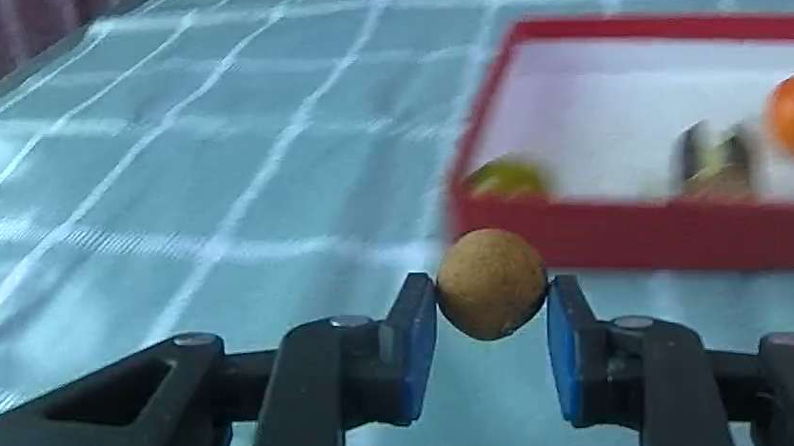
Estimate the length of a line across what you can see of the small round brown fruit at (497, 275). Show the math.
Physical span: about 2.4 cm
Endpoints: (451, 322), (529, 244)
Span in the image = sqrt((529 - 451)^2 + (322 - 244)^2) = 110 px
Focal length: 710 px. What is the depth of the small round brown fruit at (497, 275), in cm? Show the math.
Depth = focal length * physical span / span in the image = 710 * 2.4 / 110 = 15.5 cm
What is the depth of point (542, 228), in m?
0.24
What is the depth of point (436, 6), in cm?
55.0
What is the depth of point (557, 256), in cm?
24.9
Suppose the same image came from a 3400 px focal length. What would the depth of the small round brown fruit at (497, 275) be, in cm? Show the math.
Depth = focal length * physical span / span in the image = 3400 * 2.4 / 110 = 74.2 cm
